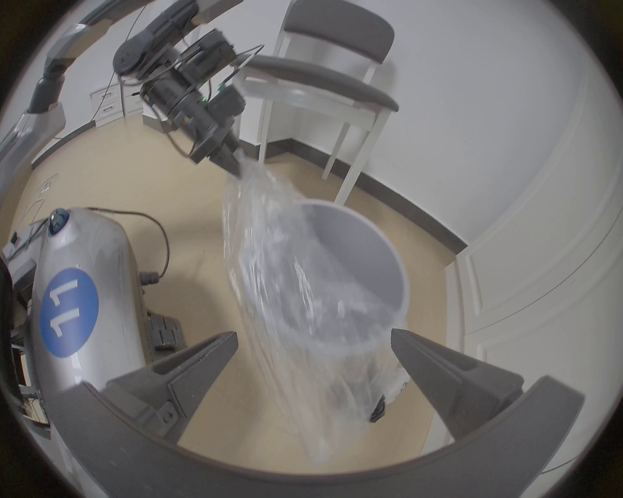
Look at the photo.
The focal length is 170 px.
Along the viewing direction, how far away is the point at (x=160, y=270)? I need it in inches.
13.1 inches
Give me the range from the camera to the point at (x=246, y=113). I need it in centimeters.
60.4 centimeters
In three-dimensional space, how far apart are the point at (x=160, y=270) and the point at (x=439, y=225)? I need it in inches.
46.2 inches
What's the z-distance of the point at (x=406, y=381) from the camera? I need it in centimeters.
26.3 centimeters
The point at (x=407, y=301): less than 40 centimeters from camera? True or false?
true
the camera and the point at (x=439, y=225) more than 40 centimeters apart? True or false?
true
